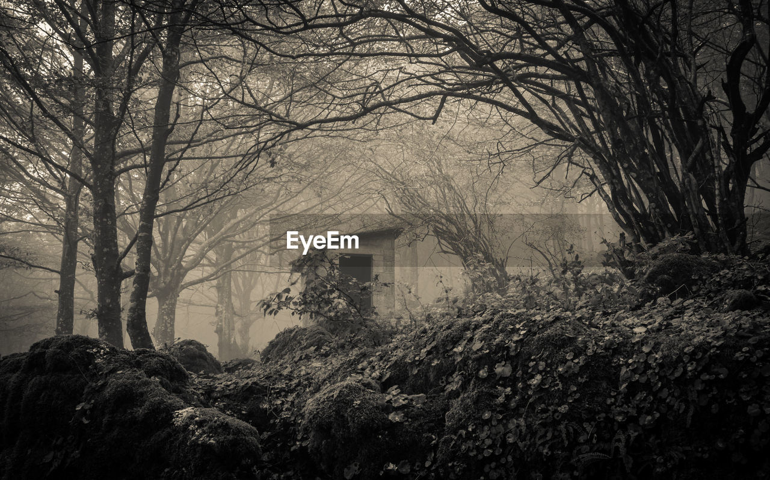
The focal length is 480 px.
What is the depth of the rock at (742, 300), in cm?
327.5
